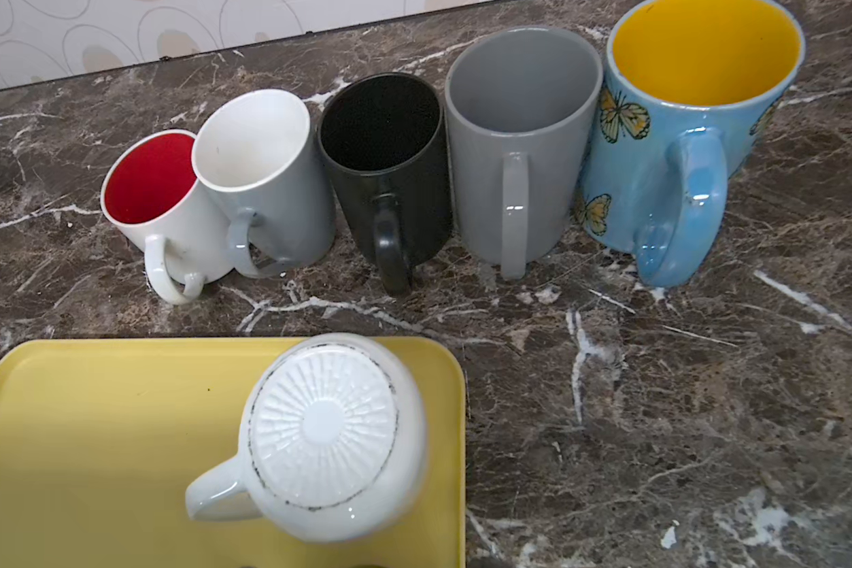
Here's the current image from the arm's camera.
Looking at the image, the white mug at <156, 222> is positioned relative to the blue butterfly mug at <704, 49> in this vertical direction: down.
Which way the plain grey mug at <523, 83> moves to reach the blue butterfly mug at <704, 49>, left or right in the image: right.
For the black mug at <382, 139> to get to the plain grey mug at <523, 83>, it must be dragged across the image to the right.
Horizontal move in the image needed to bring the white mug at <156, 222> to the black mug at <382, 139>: right.
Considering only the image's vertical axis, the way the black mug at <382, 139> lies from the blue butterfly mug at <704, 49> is down.
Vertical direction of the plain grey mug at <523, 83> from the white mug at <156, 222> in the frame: up
